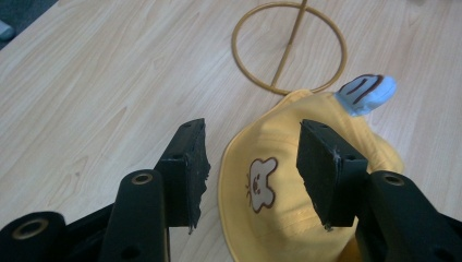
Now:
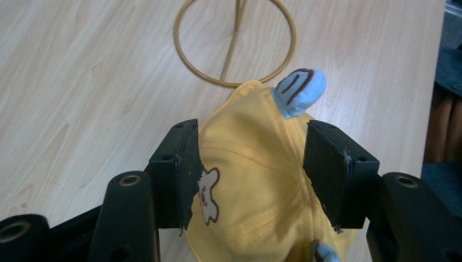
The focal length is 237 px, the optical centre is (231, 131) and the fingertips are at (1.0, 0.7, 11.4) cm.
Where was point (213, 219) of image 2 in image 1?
[266, 206]
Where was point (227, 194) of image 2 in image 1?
[285, 181]
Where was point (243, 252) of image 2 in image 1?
[299, 238]
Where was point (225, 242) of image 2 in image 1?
[279, 228]
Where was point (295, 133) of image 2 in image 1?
[362, 129]
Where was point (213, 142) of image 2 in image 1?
[270, 134]
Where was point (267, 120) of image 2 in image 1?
[331, 116]
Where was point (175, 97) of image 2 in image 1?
[227, 96]
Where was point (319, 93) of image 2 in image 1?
[390, 94]
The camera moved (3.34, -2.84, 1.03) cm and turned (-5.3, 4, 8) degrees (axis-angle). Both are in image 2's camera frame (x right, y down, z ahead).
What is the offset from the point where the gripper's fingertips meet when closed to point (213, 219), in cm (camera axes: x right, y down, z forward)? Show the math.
In image 1: (266, 206)
Lens distortion: small
Corrected for the turn = (266, 206) rotated by (5.3, -4, -8) degrees = (257, 178)
Parallax in x = 257 - 213 = 44 px
Pixels from centre = 257 - 231 = 26 px
Depth = (focal length * move right - pixels from centre * move ahead) / parallax = (237 * 3.34 - 26 * 1.03) / 44 = (791.58 - 26.78) / 44 = 764.8 / 44 = 17.4 cm
Right of the camera = (x - centre x) * depth / focal length = (213 - 231) * 17.4 / 237 = -1.3 cm
Down from the camera = (y - centre y) * depth / focal length = (219 - 131) * 17.4 / 237 = 6.5 cm
Offset = (right, down, depth) - fingertips = (-1.3, 6.5, 17.4) - (1.0, 0.7, 11.4) = (-2.3, 5.8, 6.0) cm
Between the fingers? no
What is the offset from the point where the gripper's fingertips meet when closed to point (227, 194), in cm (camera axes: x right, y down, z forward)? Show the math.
In image 1: (285, 181)
Lens distortion: small
Corrected for the turn = (285, 181) rotated by (5.3, -4, -8) degrees = (272, 151)
Parallax in x = 272 - 227 = 45 px
Pixels from centre = 272 - 231 = 41 px
Depth = (focal length * move right - pixels from centre * move ahead) / parallax = (237 * 3.34 - 41 * 1.03) / 45 = (791.58 - 42.23) / 45 = 749.35 / 45 = 16.7 cm
Right of the camera = (x - centre x) * depth / focal length = (227 - 231) * 16.7 / 237 = -0.3 cm
Down from the camera = (y - centre y) * depth / focal length = (194 - 131) * 16.7 / 237 = 4.4 cm
Offset = (right, down, depth) - fingertips = (-0.3, 4.4, 16.7) - (1.0, 0.7, 11.4) = (-1.3, 3.7, 5.3) cm
Between the fingers? no
